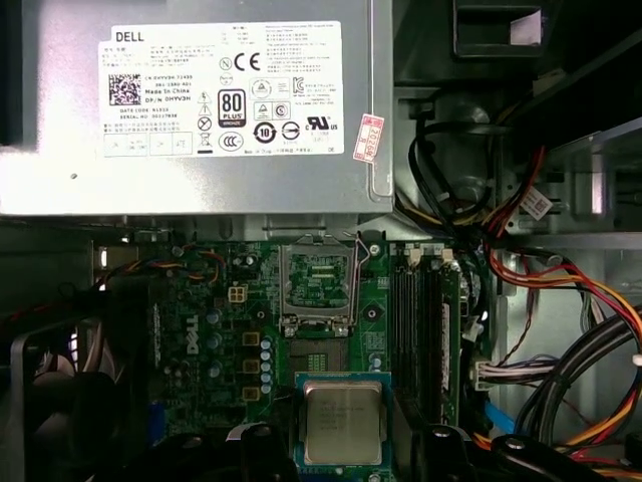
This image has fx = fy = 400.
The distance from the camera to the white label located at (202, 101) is 0.13 meters.
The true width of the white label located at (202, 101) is 0.04 meters.
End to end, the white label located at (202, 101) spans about 0.08 meters.
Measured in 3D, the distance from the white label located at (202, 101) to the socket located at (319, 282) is 0.16 meters.
